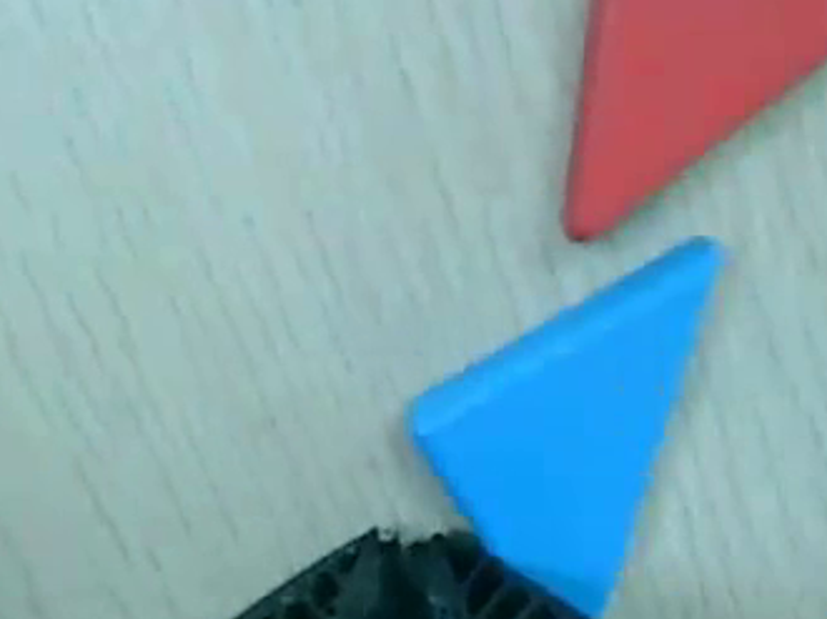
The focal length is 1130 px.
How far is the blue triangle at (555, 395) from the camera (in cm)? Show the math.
Physical span ≈ 2.1 cm
Edge pixels: (466, 366), (666, 433)
Apparent span = √((666 - 466)² + (433 - 366)²) = 211 px
Depth = focal length × physical span / apparent span = 1130 × 2.1 / 211 = 11.2 cm
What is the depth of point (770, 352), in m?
0.118
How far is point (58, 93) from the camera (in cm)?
10.7
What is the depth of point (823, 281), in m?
0.116
